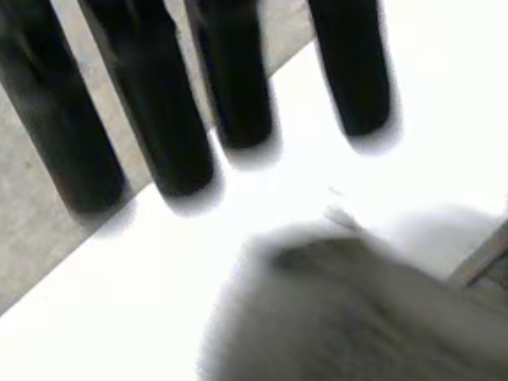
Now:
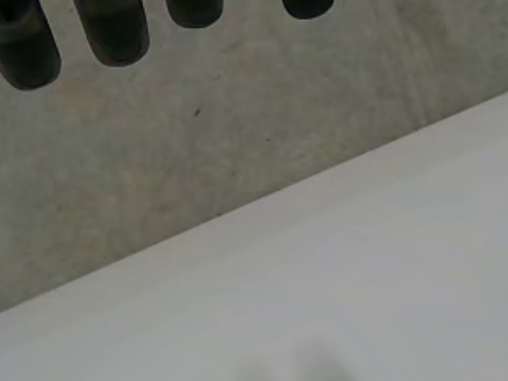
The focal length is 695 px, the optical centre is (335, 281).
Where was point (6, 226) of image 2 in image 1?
out of view
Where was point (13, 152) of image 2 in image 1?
out of view
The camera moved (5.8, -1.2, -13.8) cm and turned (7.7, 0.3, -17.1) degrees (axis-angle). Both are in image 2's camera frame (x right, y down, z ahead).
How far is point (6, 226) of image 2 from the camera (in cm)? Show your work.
Match in image 1: out of view, so can't triangulate
Depth ≈ 64.4 cm
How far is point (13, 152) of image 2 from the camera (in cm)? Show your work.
Match in image 1: out of view, so can't triangulate
Depth ≈ 62.9 cm
